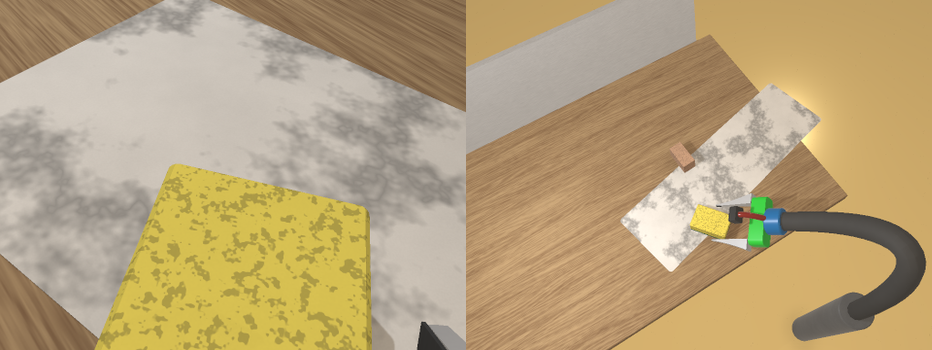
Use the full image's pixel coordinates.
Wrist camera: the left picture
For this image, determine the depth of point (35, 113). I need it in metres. ~0.217 m
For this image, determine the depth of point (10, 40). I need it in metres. ~0.256 m
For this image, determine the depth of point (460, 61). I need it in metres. ~0.300 m
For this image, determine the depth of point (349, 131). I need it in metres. ~0.237 m
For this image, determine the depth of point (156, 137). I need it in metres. ~0.216 m
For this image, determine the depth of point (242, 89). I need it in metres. ~0.251 m
